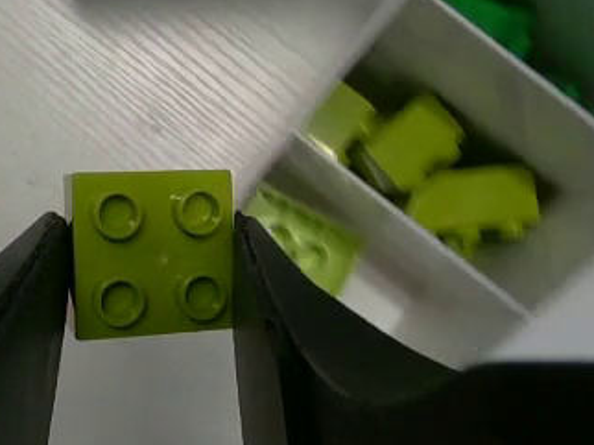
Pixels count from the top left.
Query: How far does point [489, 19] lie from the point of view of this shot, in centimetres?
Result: roughly 23.5 cm
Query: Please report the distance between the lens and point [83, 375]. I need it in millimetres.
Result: roughly 300 mm
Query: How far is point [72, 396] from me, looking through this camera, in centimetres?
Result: roughly 30.0 cm
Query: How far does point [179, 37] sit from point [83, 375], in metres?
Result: roughly 0.149 m
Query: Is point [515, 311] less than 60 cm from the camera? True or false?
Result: true
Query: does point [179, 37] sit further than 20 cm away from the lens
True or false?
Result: true
